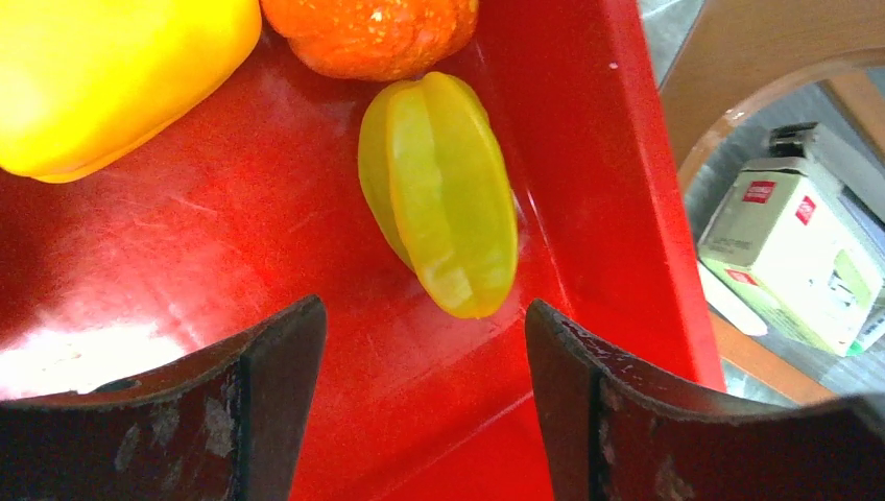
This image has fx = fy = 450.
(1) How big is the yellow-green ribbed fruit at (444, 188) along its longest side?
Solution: Roughly 9.2 centimeters at its longest.
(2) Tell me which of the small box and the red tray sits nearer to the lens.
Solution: The red tray, it seems.
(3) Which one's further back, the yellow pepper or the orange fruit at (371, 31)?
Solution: The orange fruit is further away.
